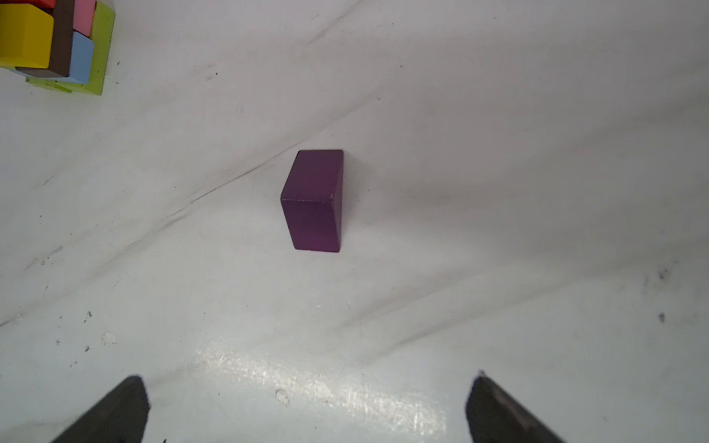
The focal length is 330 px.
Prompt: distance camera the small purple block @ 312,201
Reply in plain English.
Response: The small purple block @ 312,201 is at a depth of 172 mm.

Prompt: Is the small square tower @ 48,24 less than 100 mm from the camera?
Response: nope

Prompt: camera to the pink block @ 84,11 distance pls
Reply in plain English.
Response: Seen from the camera, the pink block @ 84,11 lies at a depth of 196 mm.

